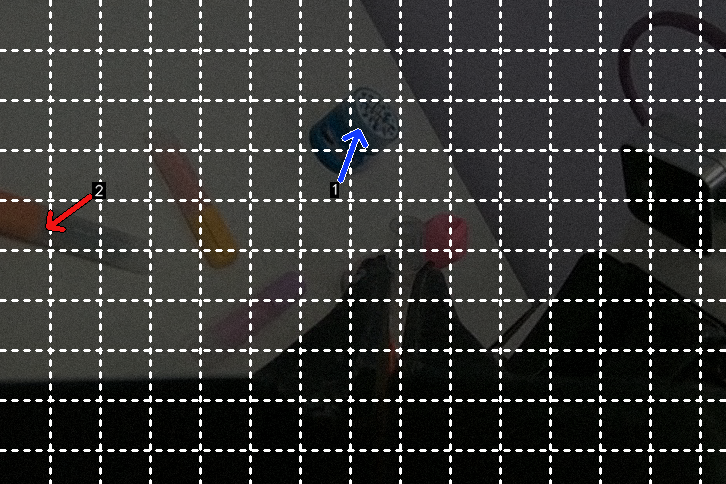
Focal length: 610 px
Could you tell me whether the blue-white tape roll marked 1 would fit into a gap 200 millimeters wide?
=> yes
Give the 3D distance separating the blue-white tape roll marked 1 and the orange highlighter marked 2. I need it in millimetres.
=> 289
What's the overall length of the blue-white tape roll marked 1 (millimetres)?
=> 92
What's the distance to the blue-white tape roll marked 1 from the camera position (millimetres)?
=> 594
